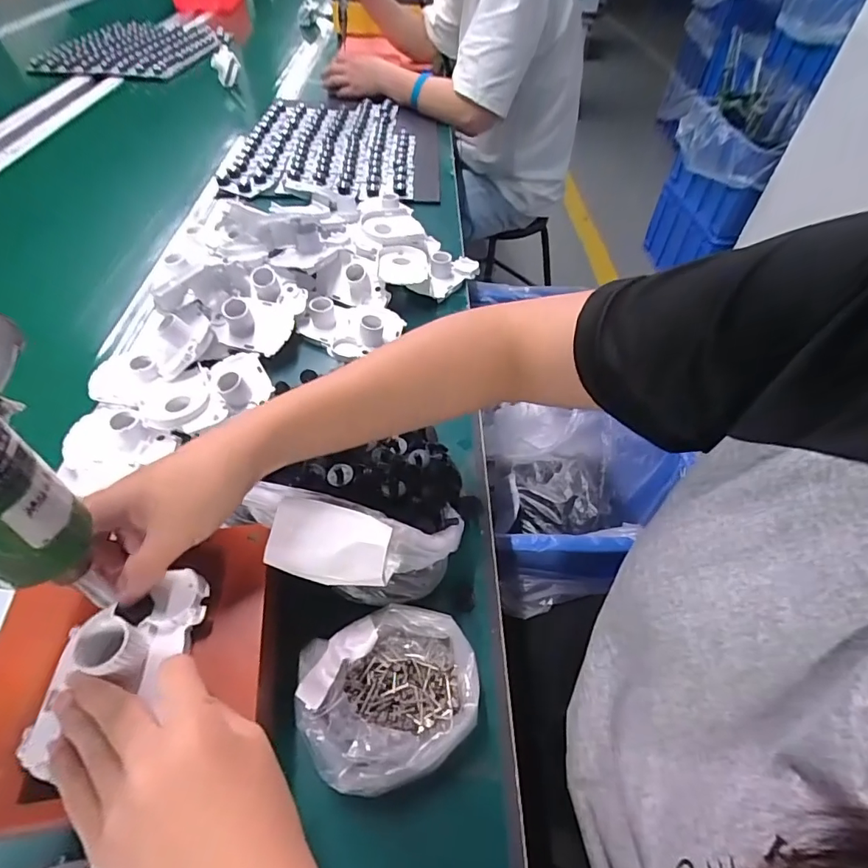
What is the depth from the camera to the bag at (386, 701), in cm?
32.4
